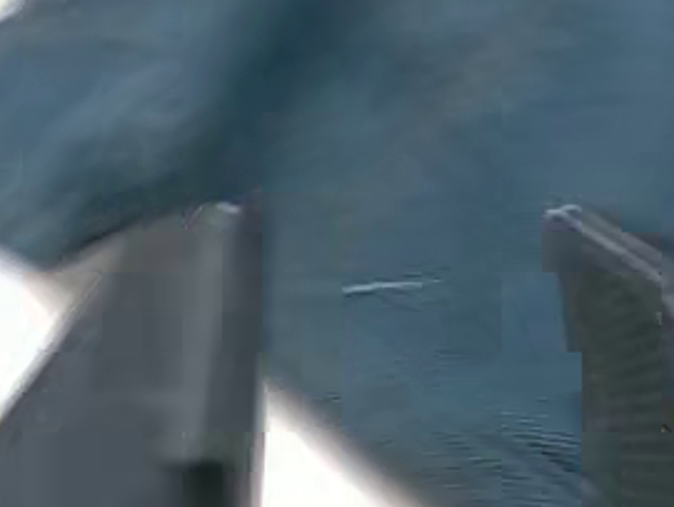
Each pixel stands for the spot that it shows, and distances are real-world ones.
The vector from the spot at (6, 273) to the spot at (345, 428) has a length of 11 cm.
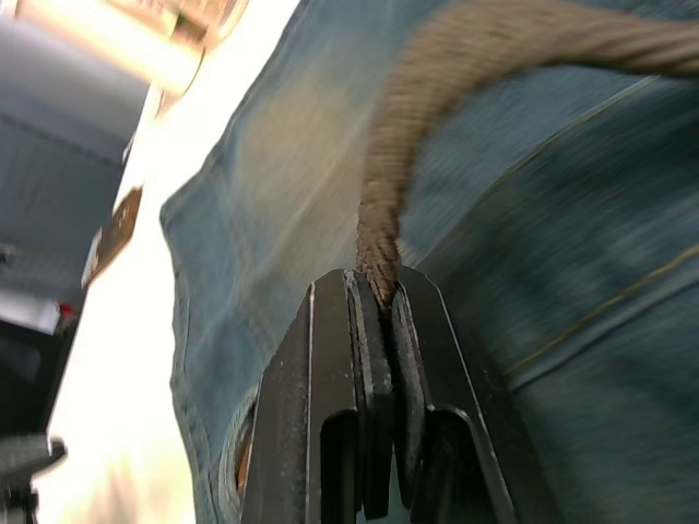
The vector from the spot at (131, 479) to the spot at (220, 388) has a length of 13 cm.
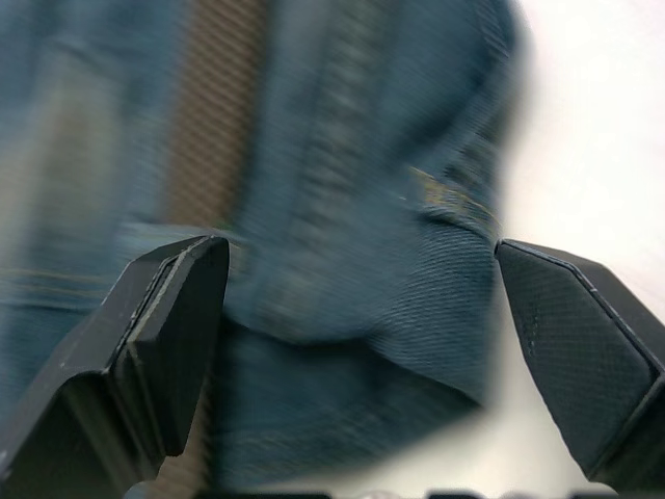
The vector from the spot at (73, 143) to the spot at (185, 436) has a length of 12 cm.
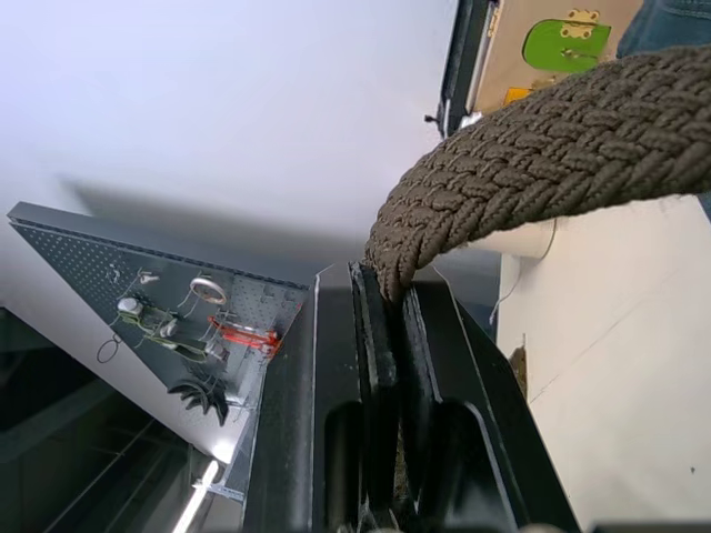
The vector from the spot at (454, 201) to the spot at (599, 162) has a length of 2 cm.
